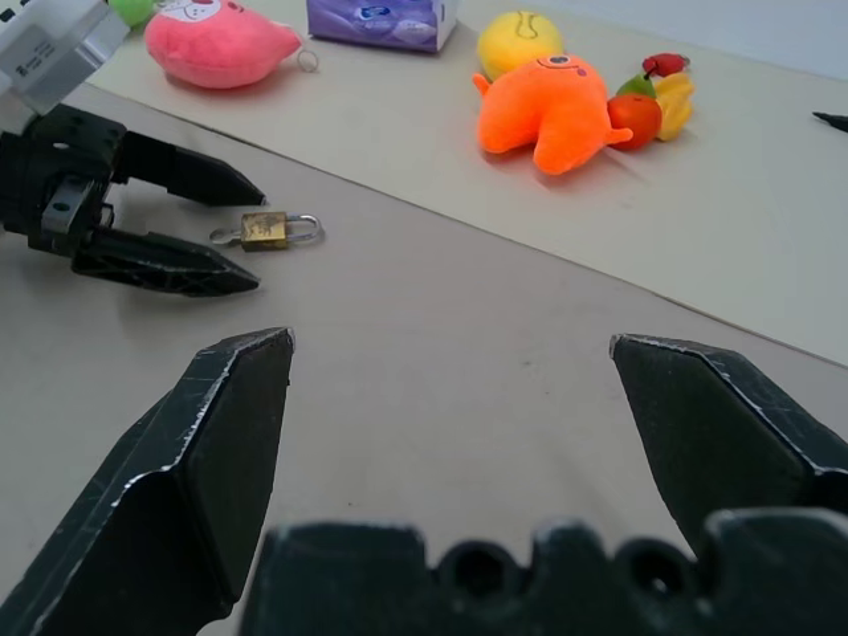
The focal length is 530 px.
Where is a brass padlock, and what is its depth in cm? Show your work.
Position in the image: (266, 231)
Endpoints: (215, 231), (322, 231)
Span in the image = 322 − 215 = 107 px
True span ≈ 5.8 cm
Depth = focal length × true span / span in the image = 530 × 5.8 / 107 = 28.7 cm
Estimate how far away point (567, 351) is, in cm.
24.7
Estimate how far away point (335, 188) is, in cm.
31.9
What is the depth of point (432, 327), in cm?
25.0
